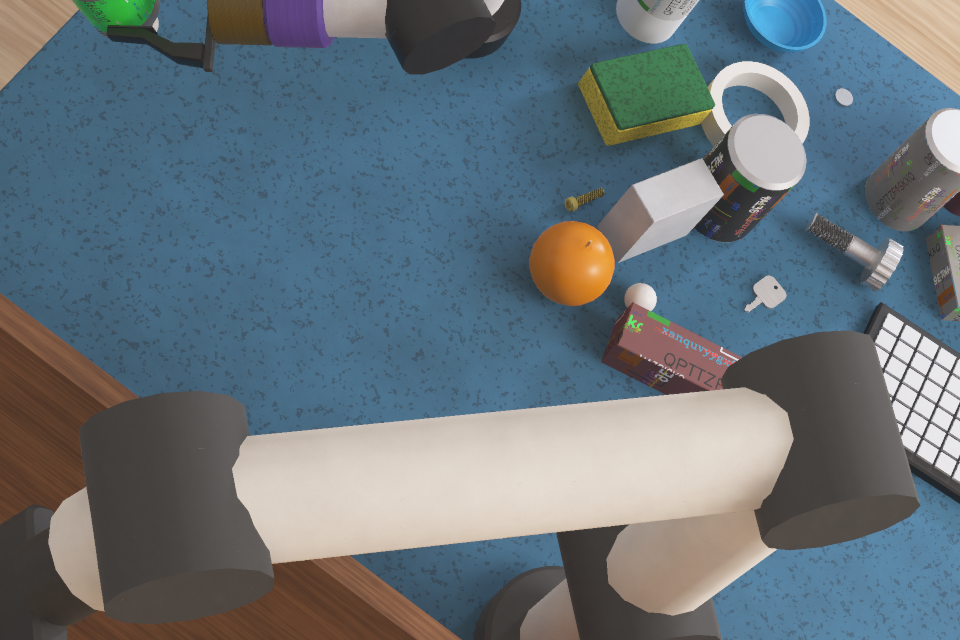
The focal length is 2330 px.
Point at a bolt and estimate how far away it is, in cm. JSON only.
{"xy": [859, 251], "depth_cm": 207.5}
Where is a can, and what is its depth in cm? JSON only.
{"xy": [918, 174], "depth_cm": 206.2}
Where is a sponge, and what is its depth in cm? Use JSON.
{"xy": [646, 94], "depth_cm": 206.3}
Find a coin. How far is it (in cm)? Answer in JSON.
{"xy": [843, 97], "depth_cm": 218.1}
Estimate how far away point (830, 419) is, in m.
1.401
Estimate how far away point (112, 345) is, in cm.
182.9
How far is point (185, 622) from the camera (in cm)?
173.6
